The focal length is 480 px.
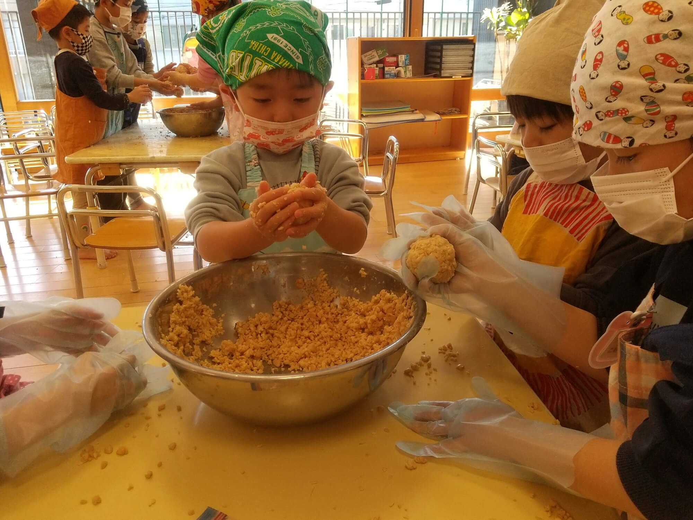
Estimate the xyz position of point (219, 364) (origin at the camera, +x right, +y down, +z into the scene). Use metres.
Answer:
(-0.23, 0.19, 0.85)

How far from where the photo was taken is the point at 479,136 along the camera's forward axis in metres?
3.82

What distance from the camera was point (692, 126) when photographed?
0.58 meters

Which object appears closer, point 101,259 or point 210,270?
point 210,270

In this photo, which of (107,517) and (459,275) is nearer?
(107,517)

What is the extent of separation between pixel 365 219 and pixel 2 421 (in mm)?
797

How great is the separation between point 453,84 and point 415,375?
5370 millimetres

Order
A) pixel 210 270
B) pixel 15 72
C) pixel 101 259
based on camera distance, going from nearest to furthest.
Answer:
pixel 210 270 < pixel 101 259 < pixel 15 72

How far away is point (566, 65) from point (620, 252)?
14.1 inches

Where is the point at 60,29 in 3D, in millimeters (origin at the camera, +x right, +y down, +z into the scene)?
(-1571, -1262, 2629)

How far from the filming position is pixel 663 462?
1.65ft

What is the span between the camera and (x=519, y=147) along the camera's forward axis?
10.0 ft

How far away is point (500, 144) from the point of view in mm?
3391

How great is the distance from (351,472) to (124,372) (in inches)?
15.8

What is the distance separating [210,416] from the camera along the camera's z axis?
2.55 ft

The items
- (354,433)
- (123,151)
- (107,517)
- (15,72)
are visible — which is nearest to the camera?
(107,517)

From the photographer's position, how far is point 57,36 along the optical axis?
2652mm

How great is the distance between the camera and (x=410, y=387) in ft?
2.79

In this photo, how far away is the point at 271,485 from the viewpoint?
645 mm

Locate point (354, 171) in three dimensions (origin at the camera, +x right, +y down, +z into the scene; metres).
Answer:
(0.02, -0.23, 1.25)

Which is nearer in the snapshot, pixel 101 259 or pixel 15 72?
pixel 101 259

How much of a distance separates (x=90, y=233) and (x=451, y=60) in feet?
13.3

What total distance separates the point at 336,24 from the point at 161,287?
4.03m
